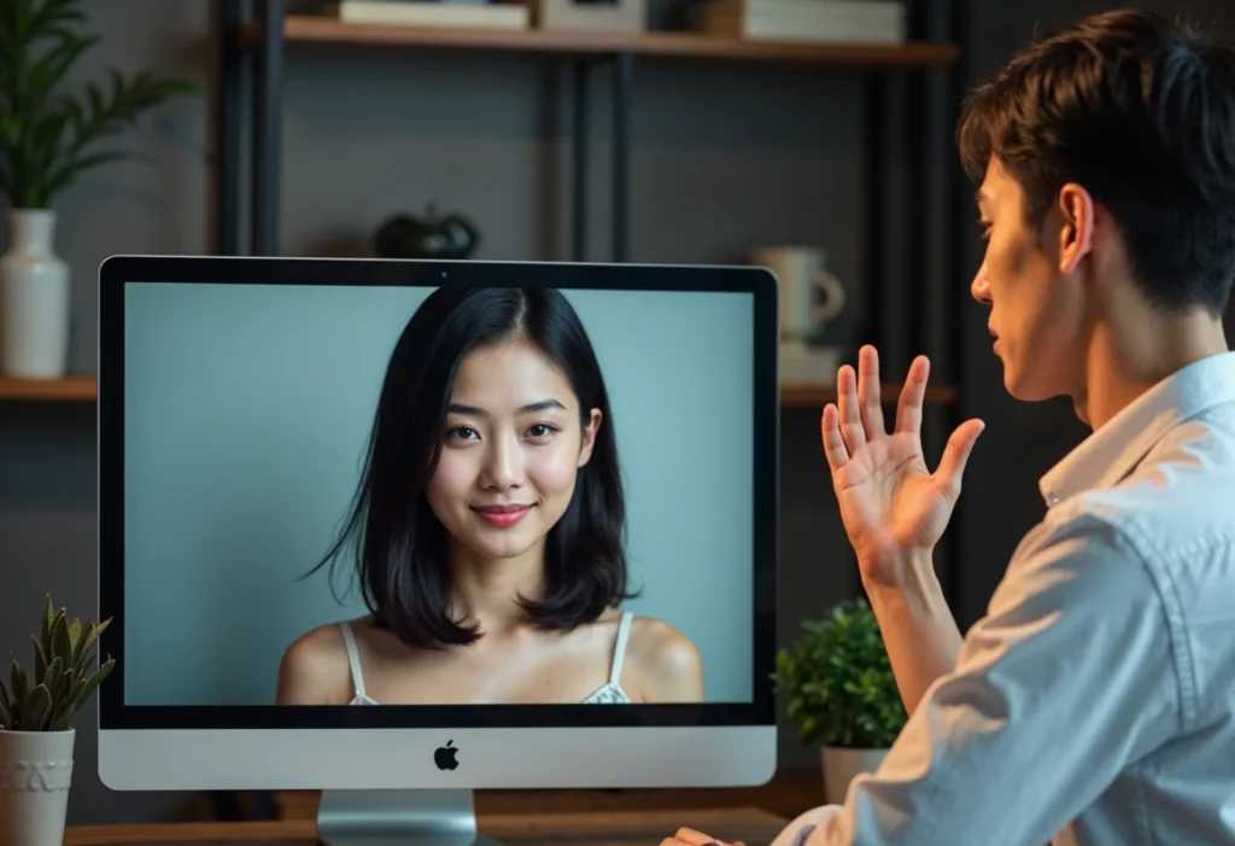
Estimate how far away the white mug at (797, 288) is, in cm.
264.6
